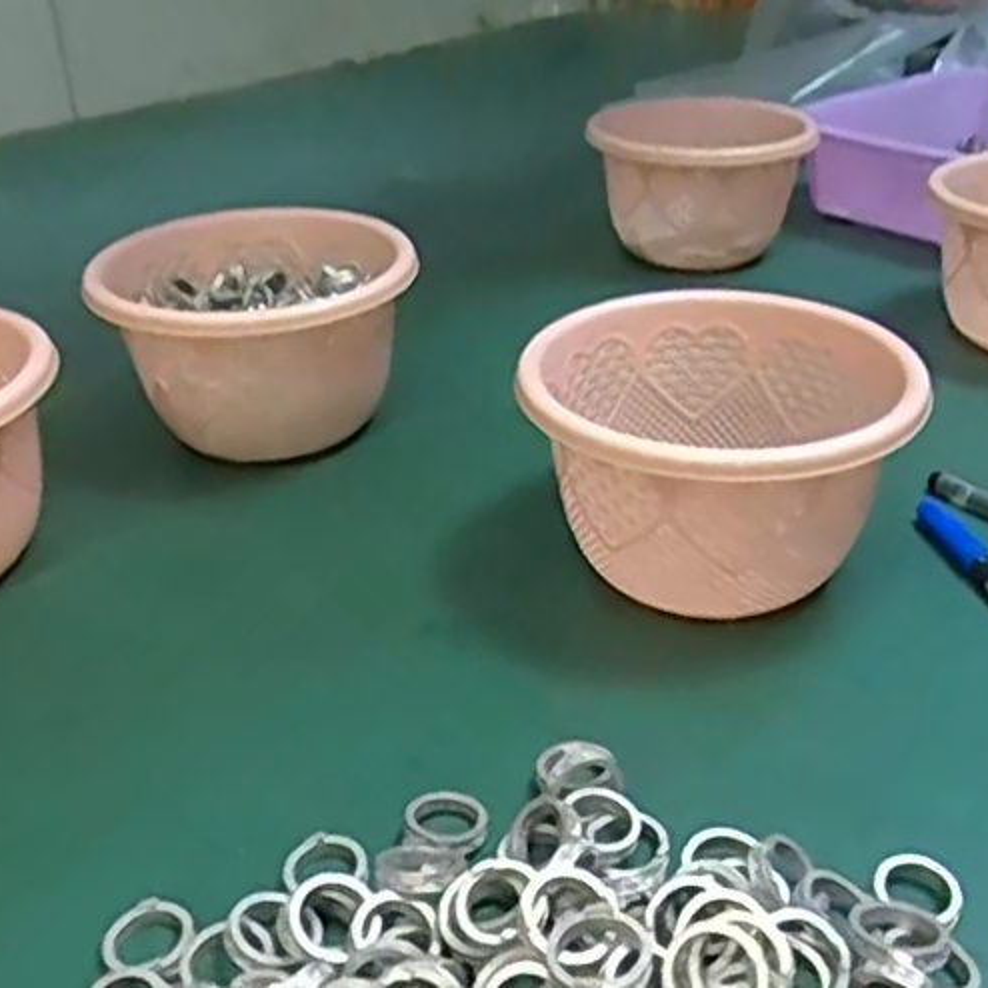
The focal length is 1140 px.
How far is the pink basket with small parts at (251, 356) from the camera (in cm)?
55.9
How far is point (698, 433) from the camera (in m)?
0.403
